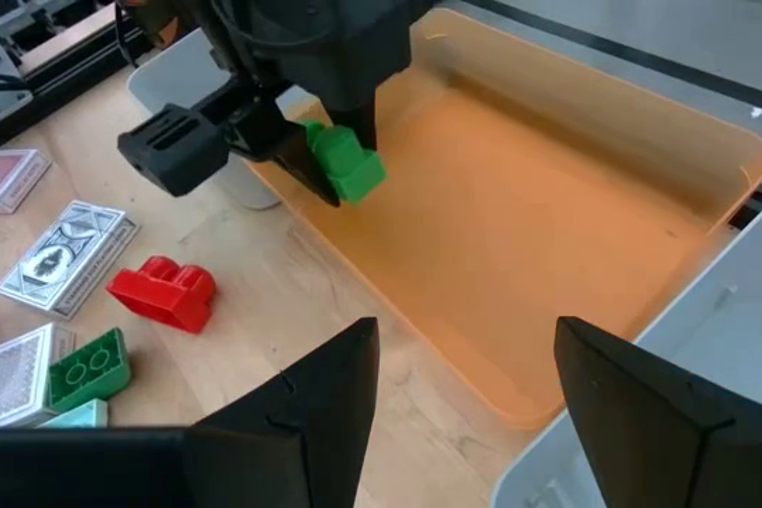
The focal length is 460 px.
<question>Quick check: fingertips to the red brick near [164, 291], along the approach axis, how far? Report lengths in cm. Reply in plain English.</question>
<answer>16.9 centimetres ahead.</answer>
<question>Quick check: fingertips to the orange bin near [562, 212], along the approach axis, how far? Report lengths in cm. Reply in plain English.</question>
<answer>19.0 centimetres ahead.</answer>
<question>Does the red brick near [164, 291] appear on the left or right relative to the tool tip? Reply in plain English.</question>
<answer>Left, that's it.</answer>
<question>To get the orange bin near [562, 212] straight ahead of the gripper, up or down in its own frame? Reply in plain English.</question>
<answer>In the gripper's own frame, the vertical direction toward the orange bin near [562, 212] is down.</answer>
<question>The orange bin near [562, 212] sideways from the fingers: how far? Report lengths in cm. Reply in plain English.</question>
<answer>Roughly 7.9 centimetres right for the orange bin near [562, 212].</answer>
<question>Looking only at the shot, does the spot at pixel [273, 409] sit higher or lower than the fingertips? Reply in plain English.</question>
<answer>The spot at pixel [273, 409] is lower in the shot.</answer>
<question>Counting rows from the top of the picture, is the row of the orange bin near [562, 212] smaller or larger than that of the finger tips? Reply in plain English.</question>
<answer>The row number is smaller for the orange bin near [562, 212].</answer>
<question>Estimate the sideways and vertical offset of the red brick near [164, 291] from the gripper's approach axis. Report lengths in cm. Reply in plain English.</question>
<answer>The sideways and vertical offset from the gripper's axis to the red brick near [164, 291] is 17.8 centimetres left and 6.8 centimetres down.</answer>
